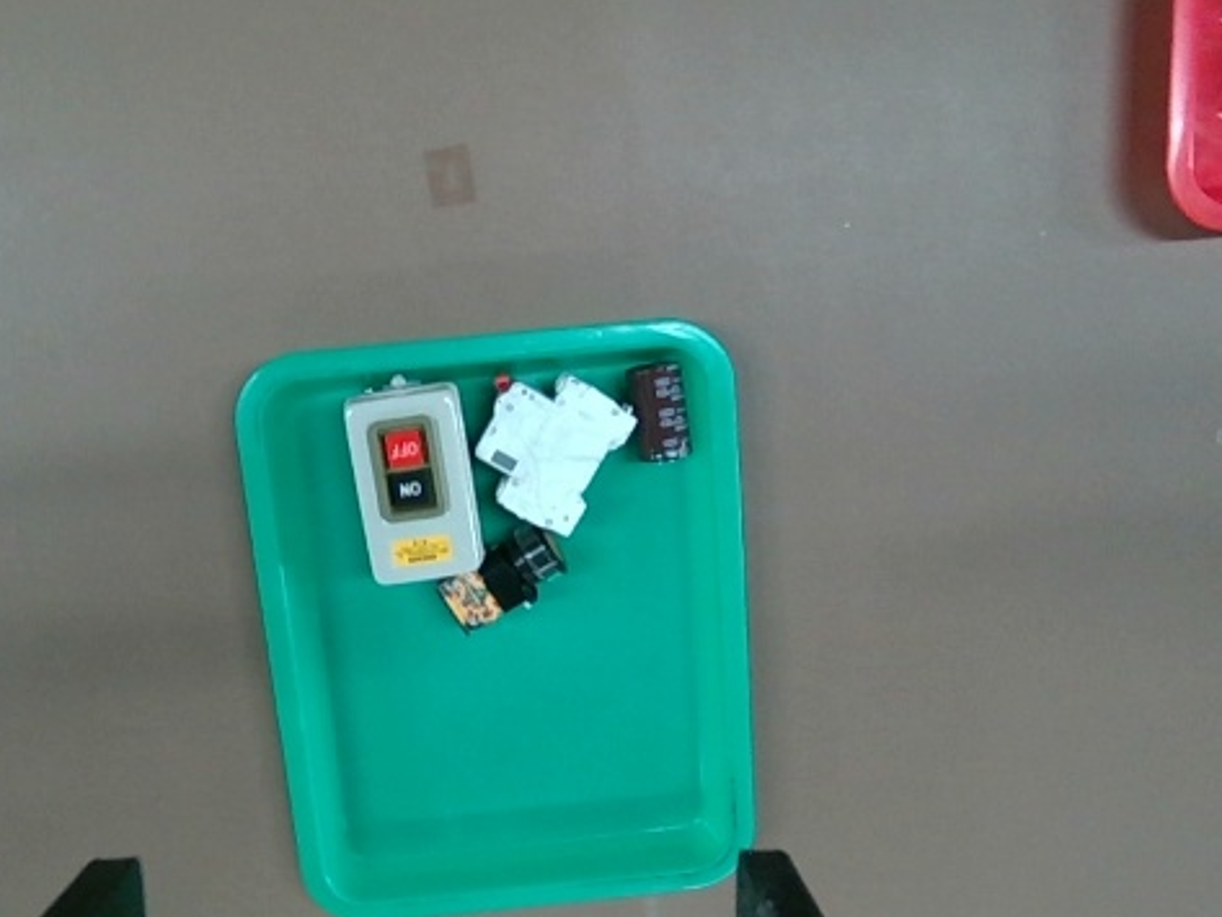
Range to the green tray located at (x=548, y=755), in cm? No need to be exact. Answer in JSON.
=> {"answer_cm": 59}
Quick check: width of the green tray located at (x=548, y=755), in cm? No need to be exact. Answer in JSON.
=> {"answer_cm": 26}
